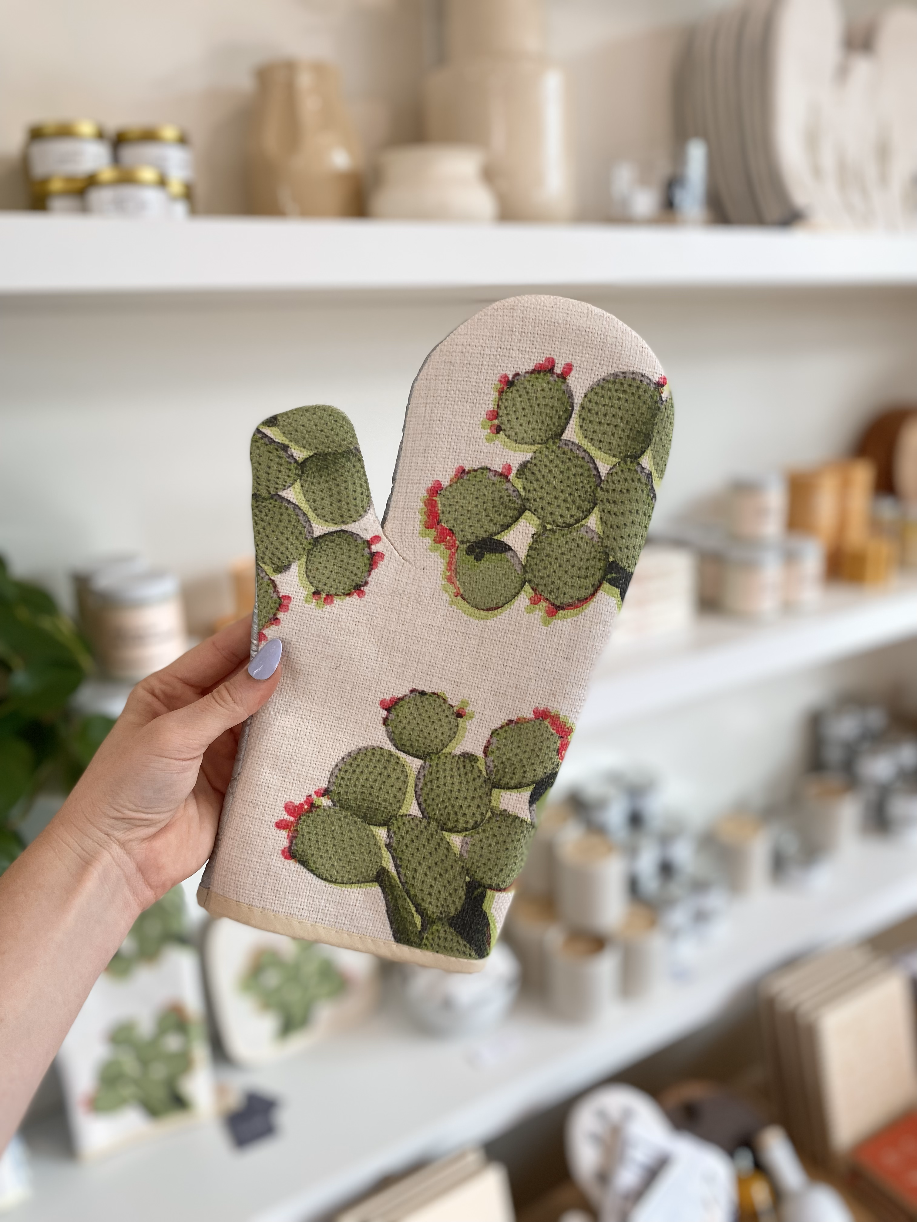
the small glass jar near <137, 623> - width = 0.08 m
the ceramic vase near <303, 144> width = 0.10 m
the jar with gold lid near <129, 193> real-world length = 0.07 m
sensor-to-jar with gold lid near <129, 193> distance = 1.15 m
